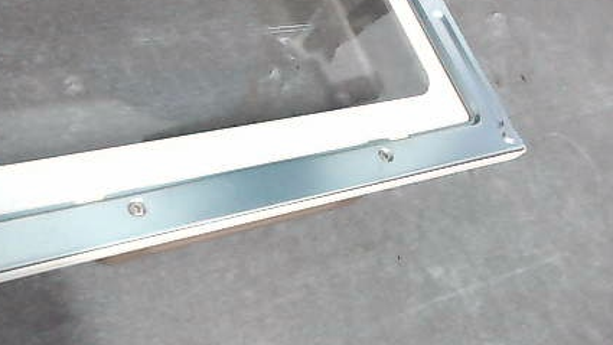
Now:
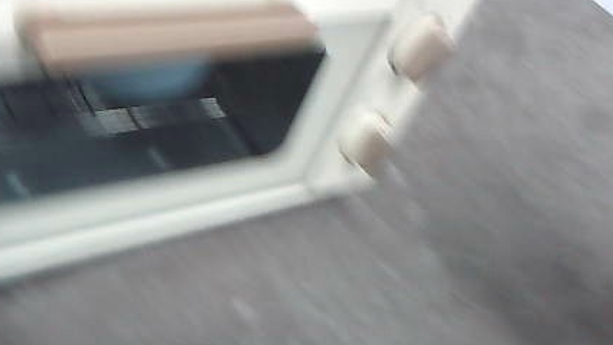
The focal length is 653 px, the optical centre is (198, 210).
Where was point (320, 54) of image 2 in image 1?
out of view
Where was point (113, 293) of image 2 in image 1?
[135, 3]
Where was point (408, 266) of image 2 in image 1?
[478, 32]
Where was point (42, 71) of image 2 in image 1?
out of view
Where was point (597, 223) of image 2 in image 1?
out of view
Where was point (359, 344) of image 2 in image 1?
hidden
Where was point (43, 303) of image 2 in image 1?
out of view
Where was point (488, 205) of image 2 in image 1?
out of view
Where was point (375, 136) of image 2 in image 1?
out of view
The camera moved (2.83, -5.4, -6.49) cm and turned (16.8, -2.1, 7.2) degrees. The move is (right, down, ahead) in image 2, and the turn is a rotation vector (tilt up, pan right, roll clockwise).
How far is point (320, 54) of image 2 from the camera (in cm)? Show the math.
In image 1: out of view, so can't triangulate
Depth by eye ≈ 37.1 cm
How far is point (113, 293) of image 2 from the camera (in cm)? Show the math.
In image 1: (135, 3)
Lens distortion: small
Without the rotation = (135, 3) rotated by (-16.8, 2.1, -7.2) degrees = (149, 208)
Parallax in y = 208 - 293 = -85 px
Pixels from centre = 208 - 210 = -2 px
Depth = (focal length * move down - pixels from centre * move ahead) / parallax = (653 * (-5.4) - (-2) * (-6.49)) / (-85) = (-3526.2 - 12.98) / (-85) = -3539.18 / (-85) = 41.6 cm
